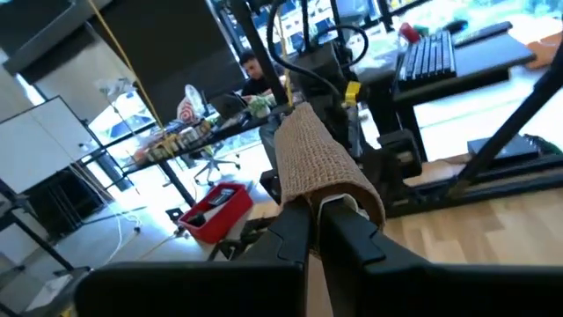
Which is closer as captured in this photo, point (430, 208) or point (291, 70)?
point (291, 70)

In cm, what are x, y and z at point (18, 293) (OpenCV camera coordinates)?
(-290.4, 144.0, 308.1)

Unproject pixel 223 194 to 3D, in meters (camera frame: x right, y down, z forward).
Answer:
(-0.585, 0.312, 2.736)

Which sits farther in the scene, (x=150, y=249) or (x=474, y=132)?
(x=150, y=249)

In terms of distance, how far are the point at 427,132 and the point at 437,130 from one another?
74 millimetres

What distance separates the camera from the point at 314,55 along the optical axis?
14.00 inches

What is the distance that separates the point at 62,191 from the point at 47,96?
1371 mm

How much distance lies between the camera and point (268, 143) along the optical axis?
2.841 meters

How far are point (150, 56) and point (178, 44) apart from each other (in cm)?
39.5

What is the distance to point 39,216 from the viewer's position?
3.917 meters

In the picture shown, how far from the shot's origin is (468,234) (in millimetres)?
508

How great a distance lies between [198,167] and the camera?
3.646 metres

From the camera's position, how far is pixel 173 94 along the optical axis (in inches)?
138.26

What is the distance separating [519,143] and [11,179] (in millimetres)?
4815

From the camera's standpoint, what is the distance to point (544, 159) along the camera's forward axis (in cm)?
54.3

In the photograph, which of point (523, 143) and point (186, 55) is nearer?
point (523, 143)

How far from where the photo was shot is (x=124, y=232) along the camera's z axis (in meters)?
3.487

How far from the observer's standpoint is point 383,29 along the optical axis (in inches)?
114.31

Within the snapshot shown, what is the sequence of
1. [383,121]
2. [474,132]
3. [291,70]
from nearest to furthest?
[291,70] → [383,121] → [474,132]

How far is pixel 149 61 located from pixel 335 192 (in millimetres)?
3872

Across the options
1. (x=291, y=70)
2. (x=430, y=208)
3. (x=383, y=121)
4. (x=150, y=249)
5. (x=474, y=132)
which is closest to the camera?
(x=291, y=70)

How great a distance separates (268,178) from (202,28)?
3308 mm

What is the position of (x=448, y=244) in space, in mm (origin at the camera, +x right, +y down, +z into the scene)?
(298, 150, 511)
